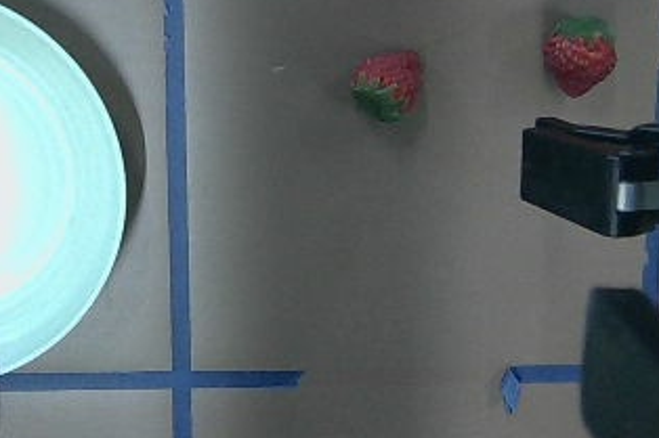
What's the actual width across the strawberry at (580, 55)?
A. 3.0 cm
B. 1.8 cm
A.
